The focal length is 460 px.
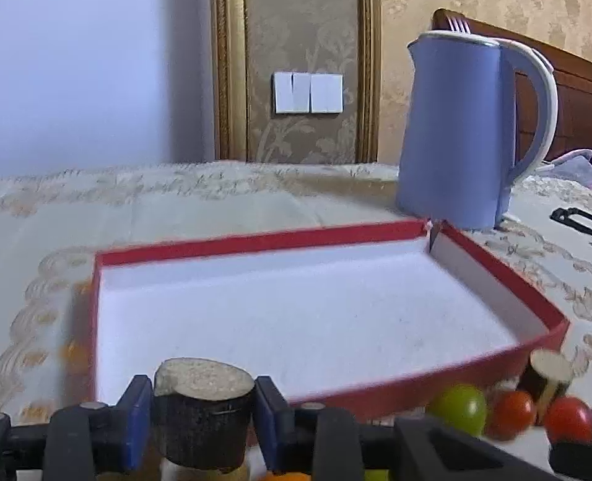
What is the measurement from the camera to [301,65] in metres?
1.00

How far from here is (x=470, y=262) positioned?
1.337ft

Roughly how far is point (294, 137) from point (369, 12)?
1.206ft

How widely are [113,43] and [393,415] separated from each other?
93.9 cm

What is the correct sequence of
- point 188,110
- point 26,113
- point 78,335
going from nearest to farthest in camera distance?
point 78,335, point 26,113, point 188,110

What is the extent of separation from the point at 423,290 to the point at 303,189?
291mm

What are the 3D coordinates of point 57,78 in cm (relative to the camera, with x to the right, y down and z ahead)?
(-49.2, -36.0, 85.3)

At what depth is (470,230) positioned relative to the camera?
0.55 m

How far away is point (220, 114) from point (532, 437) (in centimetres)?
87.0

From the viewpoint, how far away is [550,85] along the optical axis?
46.2 cm

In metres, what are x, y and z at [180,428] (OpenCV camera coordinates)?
(-0.035, 0.059, 0.133)

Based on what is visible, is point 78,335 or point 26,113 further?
point 26,113

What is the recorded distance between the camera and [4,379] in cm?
24.1

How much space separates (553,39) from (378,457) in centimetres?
184.2

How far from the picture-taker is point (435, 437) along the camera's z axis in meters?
0.09

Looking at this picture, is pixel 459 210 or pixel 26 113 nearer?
pixel 459 210

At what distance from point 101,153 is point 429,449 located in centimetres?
101.4

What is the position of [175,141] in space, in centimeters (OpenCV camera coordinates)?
(-27.2, -23.2, 102.7)

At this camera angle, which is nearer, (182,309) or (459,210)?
(182,309)

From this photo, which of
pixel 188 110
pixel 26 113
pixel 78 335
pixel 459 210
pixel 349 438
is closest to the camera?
pixel 349 438

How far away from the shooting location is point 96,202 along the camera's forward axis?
55.4 centimetres

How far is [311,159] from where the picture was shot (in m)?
1.10

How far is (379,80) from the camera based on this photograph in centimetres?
109.7
